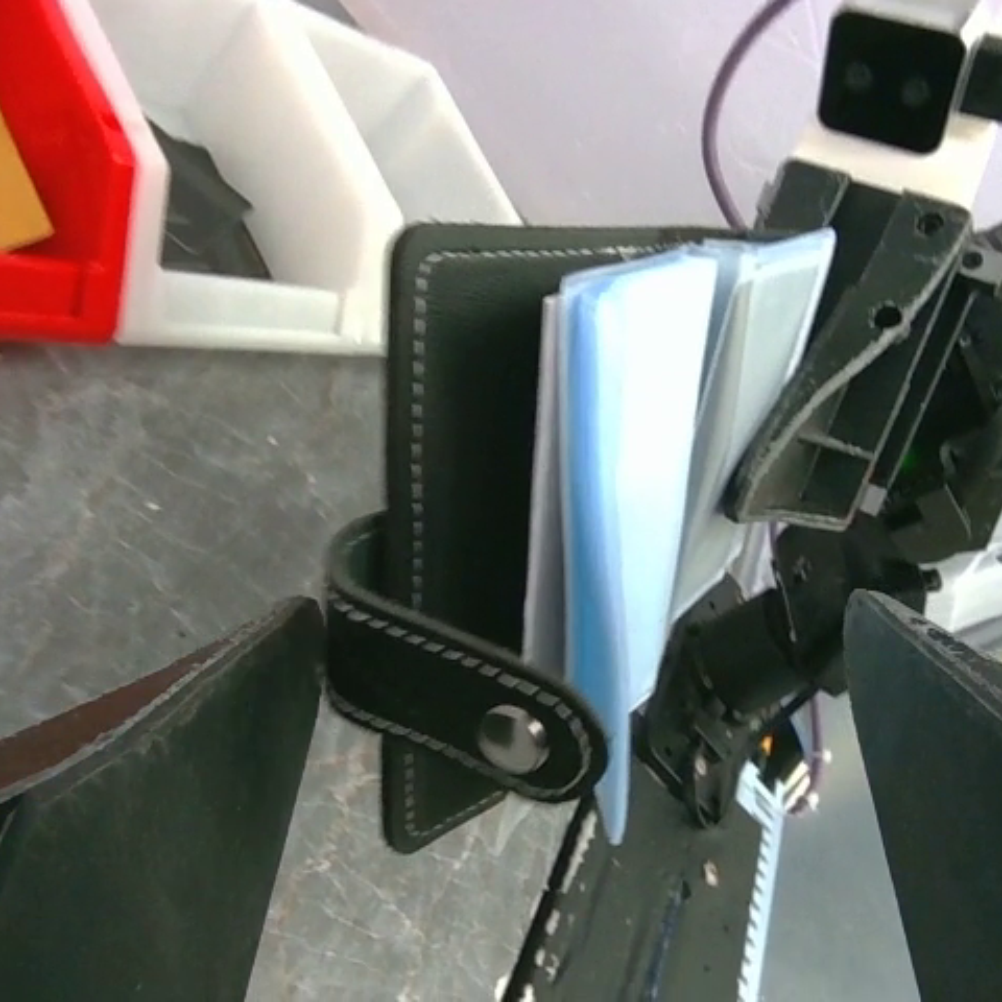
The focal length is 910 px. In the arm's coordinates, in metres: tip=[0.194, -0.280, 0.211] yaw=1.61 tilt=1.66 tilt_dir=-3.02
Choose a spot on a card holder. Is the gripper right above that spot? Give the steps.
Card holder: at (483, 725)
Spot straight below the gripper: (100, 955)
Offset right in the image ≈ -0.019 m, after correcting for the viewing angle (in raw pixels, the point is right of the landing spot)
Offset up in the image ≈ -0.030 m, after correcting for the viewing angle (in raw pixels, the point is above the landing spot)
Image right, in the arm's axes = (cos(yaw), sin(yaw)) = (cos(1.61), sin(1.61)) = (-0.039, 0.999)
Image up, in the arm's axes = (-sin(yaw), cos(yaw)) = (-0.999, -0.039)
Move = offset right × image right + offset up × image up = -0.019 × (-0.039, 0.999) + (-0.030) × (-0.999, -0.039) = (0.031, -0.018) m
Target = tip + move = (0.194, -0.280) + (0.031, -0.018) = (0.225, -0.298) m
Length of the move = √(0.031² + (-0.018)²) = 0.036 m
Lined up (within 0.02 m)? 0.036 ≥ 0.02, so no
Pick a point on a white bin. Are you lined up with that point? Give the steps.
White bin: at (322, 115)
Spot straight below the gripper: (100, 955)
Offset right in the image ≈ -0.061 m, after correcting for the viewing angle (in raw pixels, the point is right of the landing spot)
Offset up in the image ≈ 0.336 m
Image right, in the arm's axes = (cos(yaw), sin(yaw)) = (cos(1.61), sin(1.61)) = (-0.039, 0.999)
Image up, in the arm's axes = (-sin(yaw), cos(yaw)) = (-0.999, -0.039)
Move = offset right × image right + offset up × image up = -0.061 × (-0.039, 0.999) + 0.336 × (-0.999, -0.039) = (-0.333, -0.074) m
Target = tip + move = (0.194, -0.280) + (-0.333, -0.074) = (-0.139, -0.354) m
Length of the move = √((-0.333)² + (-0.074)²) = 0.341 m
Lined up (within 0.02 m)? 0.341 ≥ 0.02, so no
